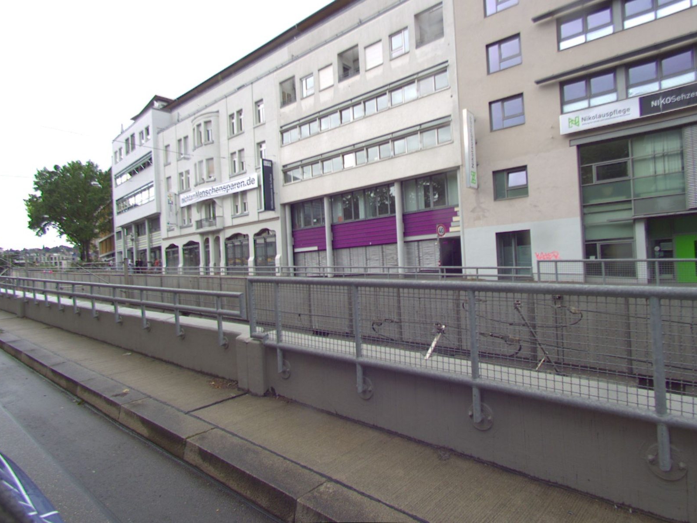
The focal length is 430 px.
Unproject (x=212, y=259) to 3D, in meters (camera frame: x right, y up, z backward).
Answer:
(-12.80, 0.22, -41.36)

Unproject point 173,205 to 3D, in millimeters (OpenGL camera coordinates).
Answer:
(-18286, 5719, -45951)

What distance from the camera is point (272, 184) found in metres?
35.1

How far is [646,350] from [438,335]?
4892mm

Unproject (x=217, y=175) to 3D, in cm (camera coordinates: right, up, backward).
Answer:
(-1203, 767, -4018)

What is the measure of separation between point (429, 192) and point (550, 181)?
1165 cm

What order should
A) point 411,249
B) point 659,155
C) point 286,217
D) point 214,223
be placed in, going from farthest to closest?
point 214,223 > point 286,217 > point 411,249 > point 659,155

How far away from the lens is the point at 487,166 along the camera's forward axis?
23.2m

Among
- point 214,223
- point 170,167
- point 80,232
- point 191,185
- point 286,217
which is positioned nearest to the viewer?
point 286,217

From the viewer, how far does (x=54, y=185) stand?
238 ft

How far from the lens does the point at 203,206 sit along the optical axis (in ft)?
139

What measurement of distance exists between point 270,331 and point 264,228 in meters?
19.9

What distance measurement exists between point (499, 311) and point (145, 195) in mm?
49559

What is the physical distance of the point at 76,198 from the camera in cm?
7246

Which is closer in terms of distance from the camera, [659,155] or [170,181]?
[659,155]

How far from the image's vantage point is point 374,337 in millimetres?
13698

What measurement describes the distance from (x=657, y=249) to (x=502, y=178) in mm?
7844

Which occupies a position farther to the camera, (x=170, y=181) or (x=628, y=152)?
(x=170, y=181)

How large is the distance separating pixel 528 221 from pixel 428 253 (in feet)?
21.8

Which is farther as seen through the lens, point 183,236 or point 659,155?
point 183,236

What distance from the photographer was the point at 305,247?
3400 centimetres

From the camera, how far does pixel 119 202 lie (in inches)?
2305

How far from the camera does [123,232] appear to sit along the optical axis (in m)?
59.7
